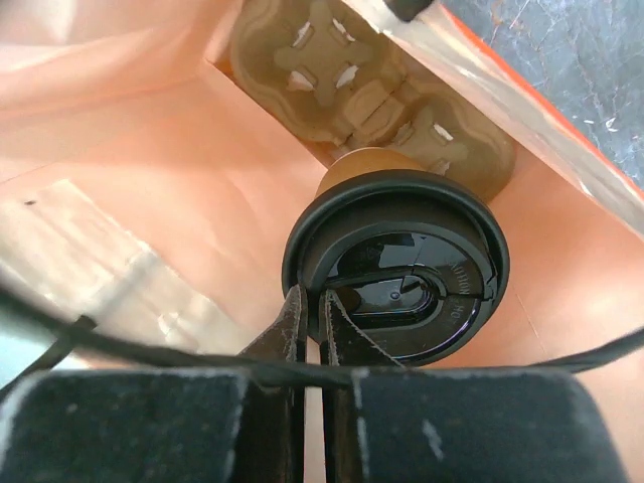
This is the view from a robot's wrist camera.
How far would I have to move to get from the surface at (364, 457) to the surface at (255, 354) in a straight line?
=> ~5.8 cm
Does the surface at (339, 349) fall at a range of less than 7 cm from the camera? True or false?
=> False.
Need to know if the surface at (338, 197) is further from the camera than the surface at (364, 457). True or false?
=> True.
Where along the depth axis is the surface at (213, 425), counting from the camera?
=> Looks like 3.1 cm.
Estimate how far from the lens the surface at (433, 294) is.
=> Roughly 15.0 cm.
